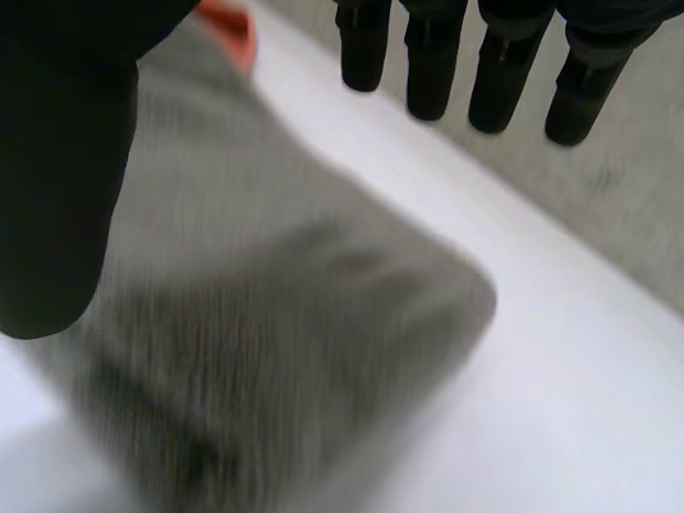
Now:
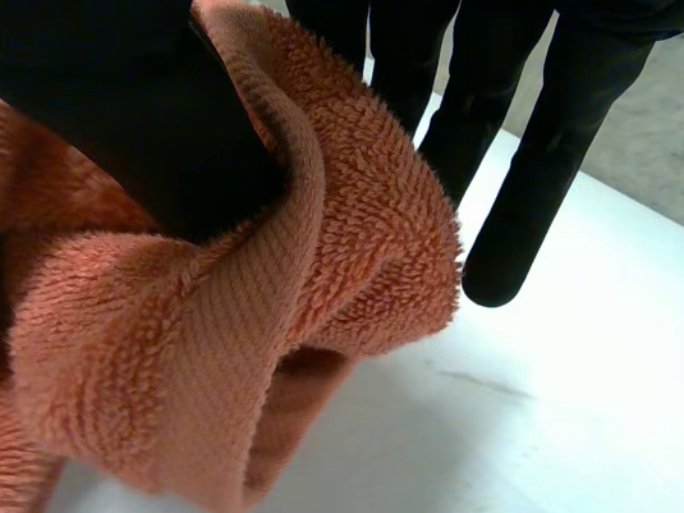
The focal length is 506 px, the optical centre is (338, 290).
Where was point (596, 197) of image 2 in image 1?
[515, 213]
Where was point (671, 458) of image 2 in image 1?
[528, 466]
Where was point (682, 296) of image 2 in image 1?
[573, 315]
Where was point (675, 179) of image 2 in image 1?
[588, 205]
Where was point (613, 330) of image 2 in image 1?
[501, 342]
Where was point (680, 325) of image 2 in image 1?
[565, 342]
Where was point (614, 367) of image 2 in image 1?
[494, 378]
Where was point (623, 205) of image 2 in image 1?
[539, 223]
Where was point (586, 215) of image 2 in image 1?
[501, 229]
